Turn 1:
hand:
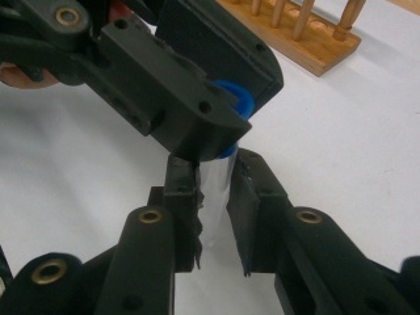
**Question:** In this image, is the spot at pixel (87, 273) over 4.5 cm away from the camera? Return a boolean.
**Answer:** True

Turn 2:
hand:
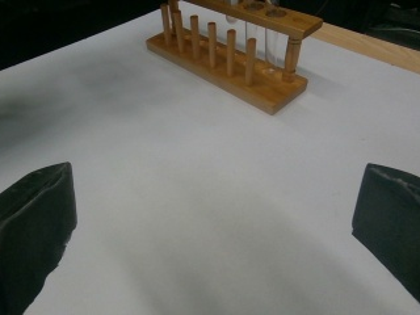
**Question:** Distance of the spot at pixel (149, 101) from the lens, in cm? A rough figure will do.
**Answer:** 35

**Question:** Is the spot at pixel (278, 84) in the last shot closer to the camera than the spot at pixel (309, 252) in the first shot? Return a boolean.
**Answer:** False

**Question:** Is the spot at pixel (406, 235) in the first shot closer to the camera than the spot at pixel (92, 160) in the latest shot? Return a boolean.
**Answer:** True

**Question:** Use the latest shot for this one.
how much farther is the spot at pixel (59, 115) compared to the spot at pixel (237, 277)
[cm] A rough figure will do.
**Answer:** 13

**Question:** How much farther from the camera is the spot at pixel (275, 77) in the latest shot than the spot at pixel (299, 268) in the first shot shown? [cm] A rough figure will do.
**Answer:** 29

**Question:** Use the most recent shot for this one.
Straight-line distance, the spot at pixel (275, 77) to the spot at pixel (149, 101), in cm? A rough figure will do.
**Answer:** 16

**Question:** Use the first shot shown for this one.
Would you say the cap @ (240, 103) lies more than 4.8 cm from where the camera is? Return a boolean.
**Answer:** True

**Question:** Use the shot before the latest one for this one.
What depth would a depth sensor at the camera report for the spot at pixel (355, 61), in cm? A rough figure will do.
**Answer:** 32

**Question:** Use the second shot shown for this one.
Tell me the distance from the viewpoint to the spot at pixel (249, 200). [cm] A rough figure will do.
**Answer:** 26

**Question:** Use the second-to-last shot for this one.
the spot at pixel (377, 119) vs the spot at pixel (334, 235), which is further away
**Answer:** spot at pixel (377, 119)

